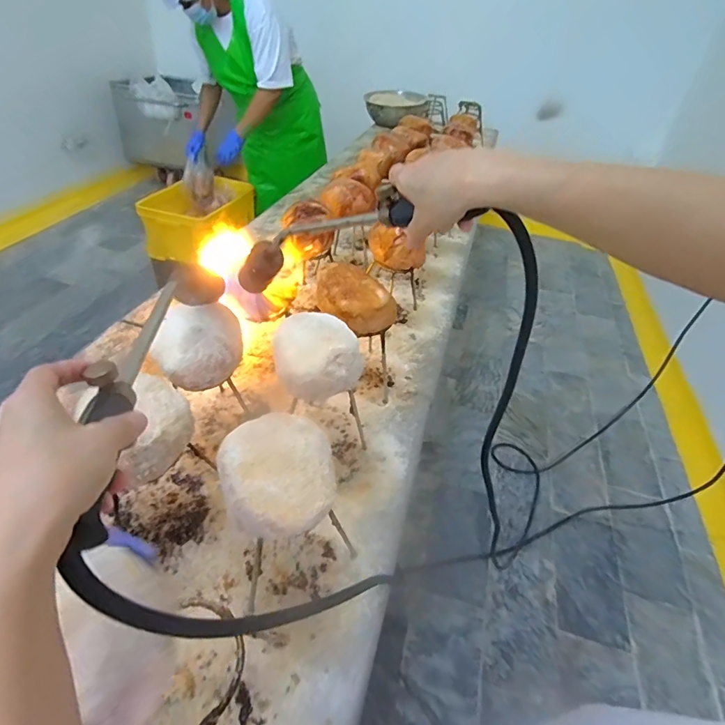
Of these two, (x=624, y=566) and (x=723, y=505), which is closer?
(x=624, y=566)

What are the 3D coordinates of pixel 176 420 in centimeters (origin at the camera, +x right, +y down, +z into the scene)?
(-21.8, 6.8, 52.8)

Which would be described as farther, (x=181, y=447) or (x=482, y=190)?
(x=181, y=447)

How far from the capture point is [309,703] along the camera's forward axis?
506 mm

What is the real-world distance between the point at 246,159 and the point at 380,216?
7.533ft

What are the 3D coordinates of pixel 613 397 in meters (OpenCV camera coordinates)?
(1.192, 0.167, 2.137)

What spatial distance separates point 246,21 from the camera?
185.0cm

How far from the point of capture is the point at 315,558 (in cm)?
62.0

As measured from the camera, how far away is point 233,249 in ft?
3.23

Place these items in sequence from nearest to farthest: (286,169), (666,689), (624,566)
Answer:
(666,689) → (624,566) → (286,169)

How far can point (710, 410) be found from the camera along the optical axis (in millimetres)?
1825

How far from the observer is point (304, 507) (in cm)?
44.3

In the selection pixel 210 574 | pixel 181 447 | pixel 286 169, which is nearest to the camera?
pixel 181 447

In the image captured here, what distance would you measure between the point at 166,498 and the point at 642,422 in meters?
2.09

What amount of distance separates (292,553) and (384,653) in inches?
30.79

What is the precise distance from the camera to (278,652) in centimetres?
53.6

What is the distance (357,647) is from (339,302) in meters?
0.50

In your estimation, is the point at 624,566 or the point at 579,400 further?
the point at 579,400

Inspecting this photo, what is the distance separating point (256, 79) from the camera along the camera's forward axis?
6.557 feet

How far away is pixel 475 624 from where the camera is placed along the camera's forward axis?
1327 millimetres

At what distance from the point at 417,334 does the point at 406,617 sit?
0.85m

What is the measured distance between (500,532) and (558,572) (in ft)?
0.69

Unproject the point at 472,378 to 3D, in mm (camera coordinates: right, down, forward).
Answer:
(514, 76, 2089)
